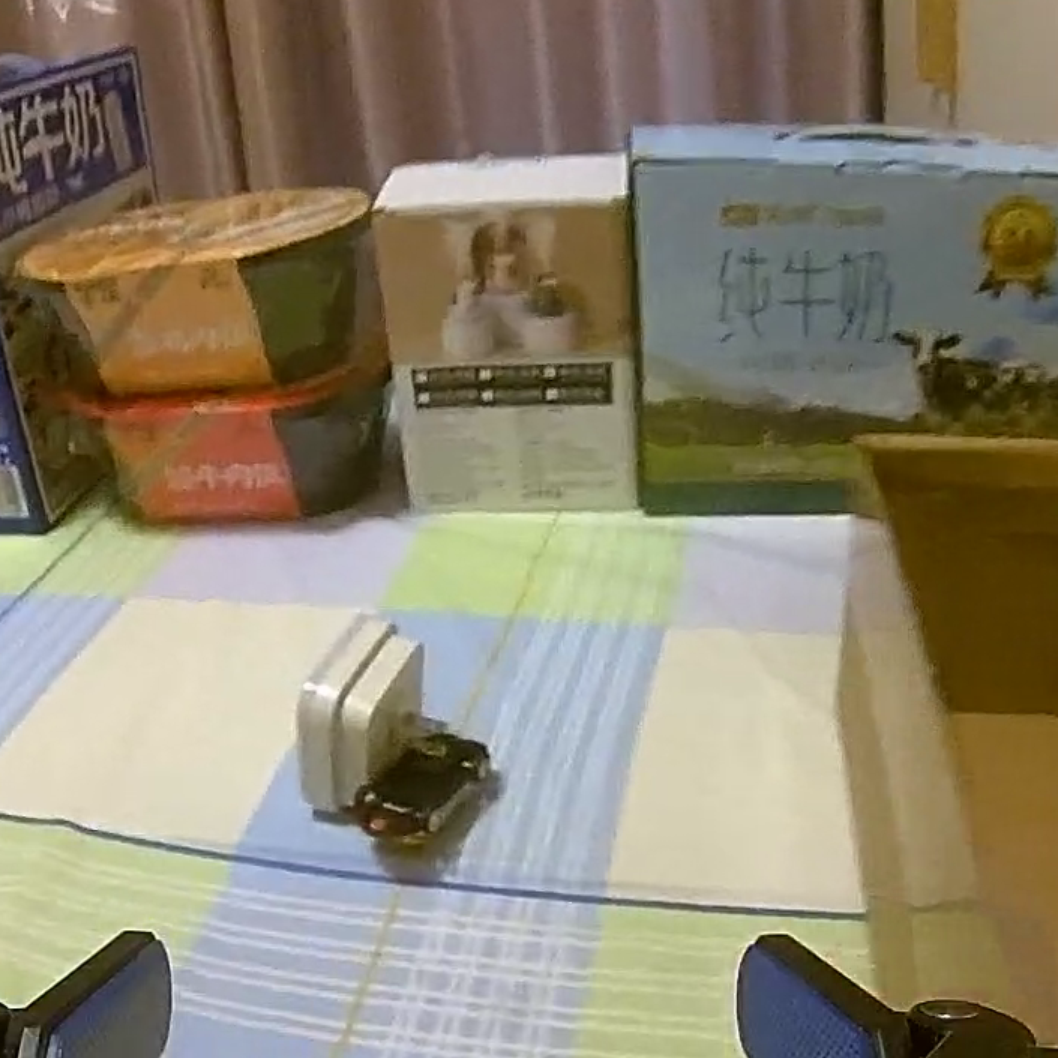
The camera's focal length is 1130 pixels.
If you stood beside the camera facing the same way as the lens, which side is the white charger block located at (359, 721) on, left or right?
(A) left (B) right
A
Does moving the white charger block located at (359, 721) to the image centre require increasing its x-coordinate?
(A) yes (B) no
A
